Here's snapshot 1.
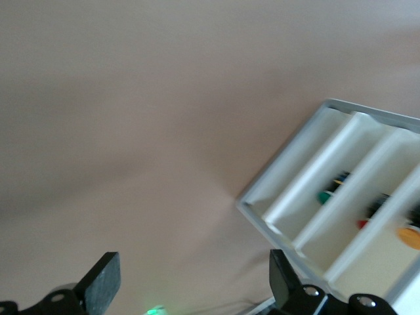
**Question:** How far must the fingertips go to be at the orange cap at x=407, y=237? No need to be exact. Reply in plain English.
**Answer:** Around 34 cm, I'd say.

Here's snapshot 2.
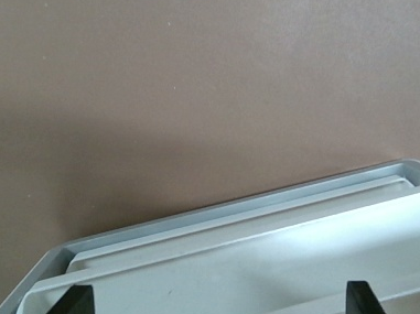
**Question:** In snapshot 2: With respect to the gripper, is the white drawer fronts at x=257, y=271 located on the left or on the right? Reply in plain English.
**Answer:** Pretty sure it's right.

